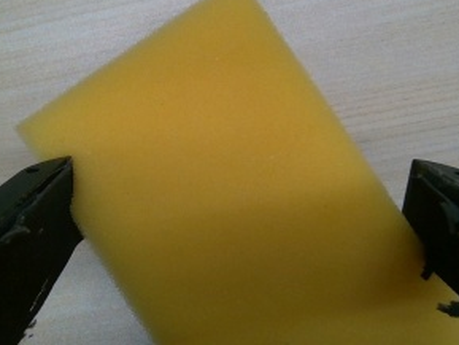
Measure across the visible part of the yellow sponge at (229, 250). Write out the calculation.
Actual size ≈ 7.5 cm
Opposite edges: (139, 313), (362, 159)
Size in pixels = √((362 - 139)² + (313 - 159)²) = 271 px
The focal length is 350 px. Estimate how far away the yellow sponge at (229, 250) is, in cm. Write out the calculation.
Distance = focal length · actual size / size in pixels = 350 · 7.5 / 271 = 9.7 cm
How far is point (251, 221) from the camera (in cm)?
9.4
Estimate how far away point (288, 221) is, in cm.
9.4
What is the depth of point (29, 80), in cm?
12.6
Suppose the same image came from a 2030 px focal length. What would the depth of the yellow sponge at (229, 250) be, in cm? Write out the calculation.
Distance = focal length · actual size / size in pixels = 2030 · 7.5 / 271 = 56.2 cm
